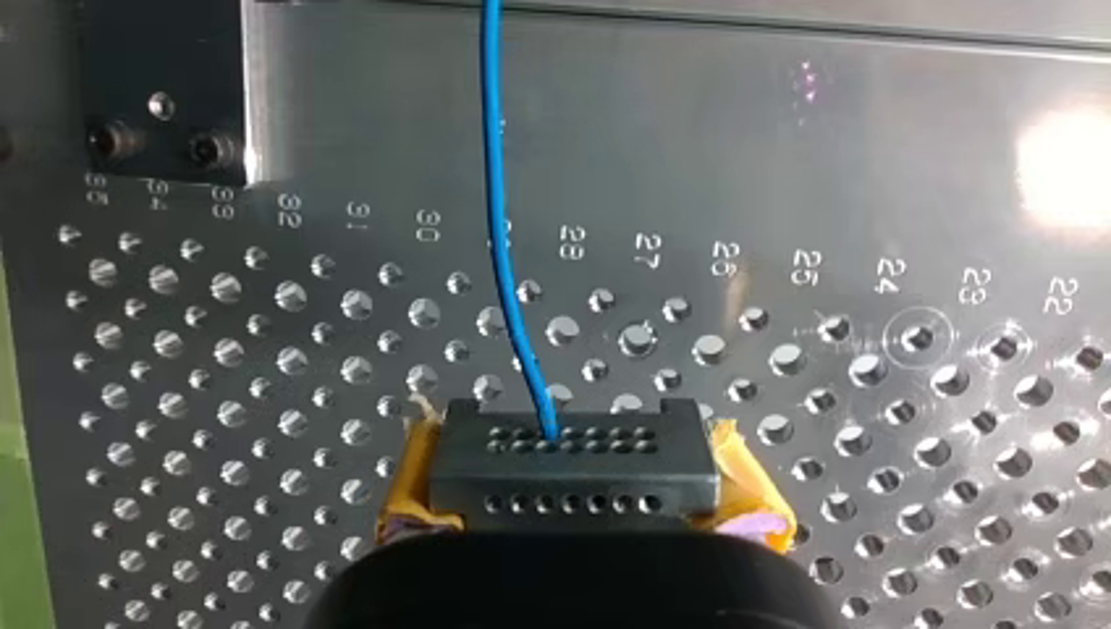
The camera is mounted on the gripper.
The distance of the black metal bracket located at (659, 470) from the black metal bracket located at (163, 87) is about 179 millimeters.
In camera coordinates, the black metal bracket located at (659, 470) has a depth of 110 millimeters.
